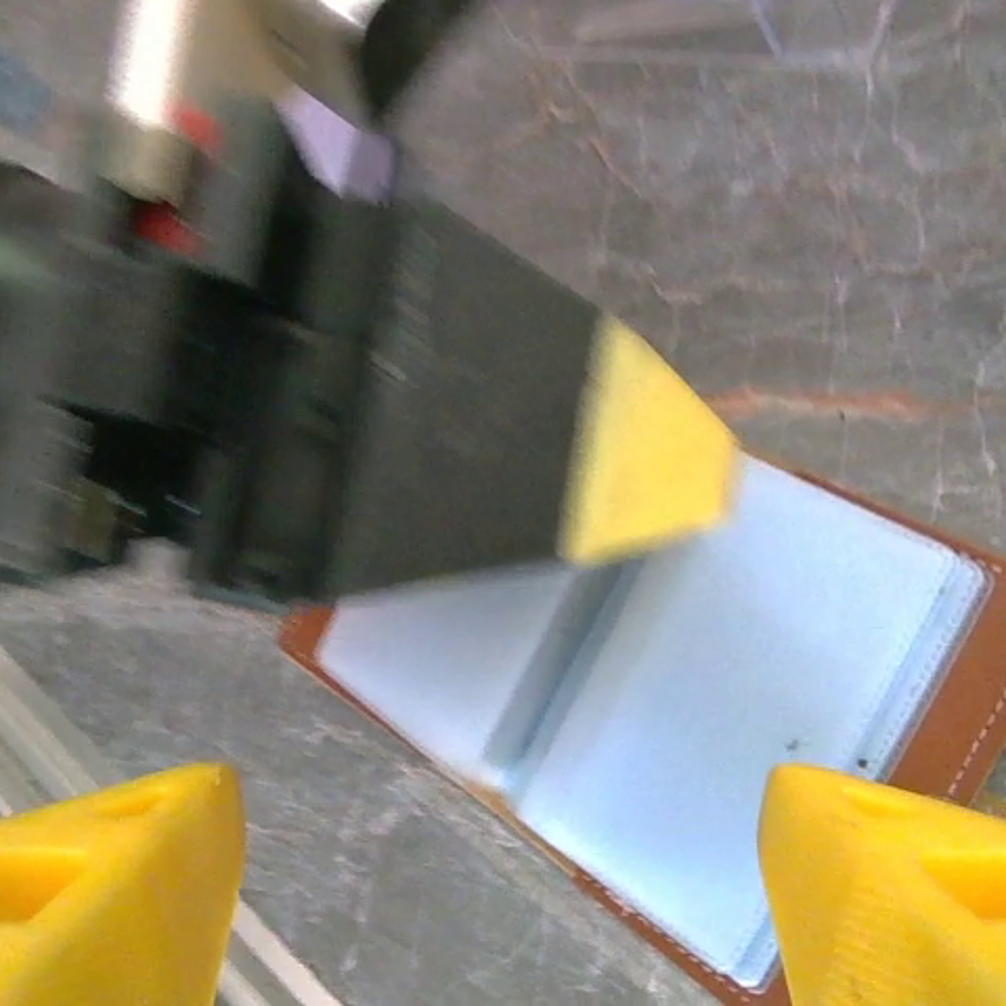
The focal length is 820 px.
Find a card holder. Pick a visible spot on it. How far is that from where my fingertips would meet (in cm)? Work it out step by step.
Where the fingertips would meet: pixel (502, 804), depth ≈ 9.3 cm
Card holder: pixel (841, 638), depth ≈ 17.3 cm
Forward = object depth - fingertip depth = 17.3 - 9.3 = 8.0 cm
Right of the fingertips ≈ 7.2 cm
Down from the fingertips ≈ -0.5 cm
Straight-line distance = √(forward² + right² + down²) = √(8.0² + 7.2² + (-0.5)²) = 10.8 cm
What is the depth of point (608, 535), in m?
0.119
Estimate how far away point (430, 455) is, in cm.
11.5
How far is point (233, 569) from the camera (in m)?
0.117
